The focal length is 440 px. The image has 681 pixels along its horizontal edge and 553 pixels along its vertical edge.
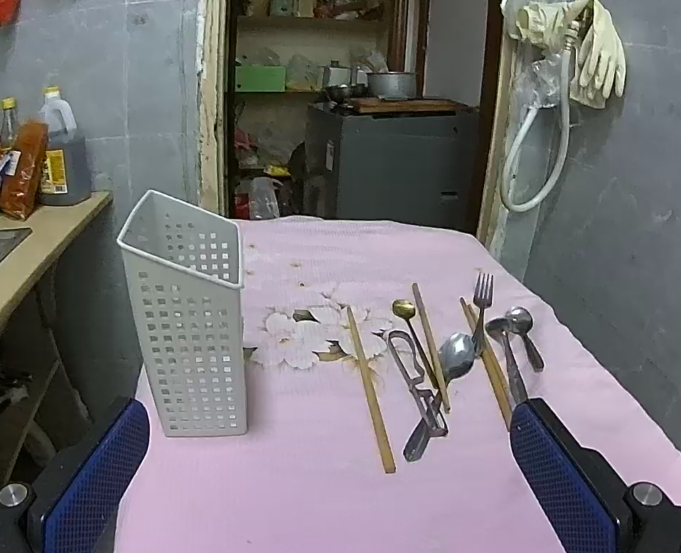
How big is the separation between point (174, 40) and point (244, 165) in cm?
136.2

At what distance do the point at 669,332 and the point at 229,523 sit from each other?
80.8 centimetres

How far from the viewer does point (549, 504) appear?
80mm

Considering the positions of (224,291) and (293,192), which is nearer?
(224,291)

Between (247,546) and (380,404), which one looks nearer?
(247,546)

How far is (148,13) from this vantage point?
72.5 centimetres

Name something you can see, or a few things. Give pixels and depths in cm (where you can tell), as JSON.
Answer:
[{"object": "pink-clothed table", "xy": [309, 529], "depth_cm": 25.6}, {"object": "doorway", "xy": [359, 67]}, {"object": "metal peeler", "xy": [419, 394], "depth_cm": 38.6}, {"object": "fork", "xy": [481, 298], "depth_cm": 55.4}, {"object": "hose", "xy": [566, 114], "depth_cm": 82.7}, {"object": "gold spoon", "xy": [403, 310], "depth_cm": 50.6}]

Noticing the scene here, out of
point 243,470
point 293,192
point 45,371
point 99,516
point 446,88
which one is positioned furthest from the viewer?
point 293,192

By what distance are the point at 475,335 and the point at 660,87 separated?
0.652m

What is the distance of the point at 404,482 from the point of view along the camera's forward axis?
0.297m

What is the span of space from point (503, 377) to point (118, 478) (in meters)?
0.393

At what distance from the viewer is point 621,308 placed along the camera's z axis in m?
0.790

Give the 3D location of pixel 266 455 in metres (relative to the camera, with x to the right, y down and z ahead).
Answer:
(-0.056, 0.137, 0.311)

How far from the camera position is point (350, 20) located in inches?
76.46

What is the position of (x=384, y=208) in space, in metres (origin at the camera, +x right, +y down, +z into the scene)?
(0.145, -0.220, 1.410)

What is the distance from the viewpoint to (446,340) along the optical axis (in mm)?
443

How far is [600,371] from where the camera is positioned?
419 millimetres

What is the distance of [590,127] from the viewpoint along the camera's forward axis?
2.779 feet
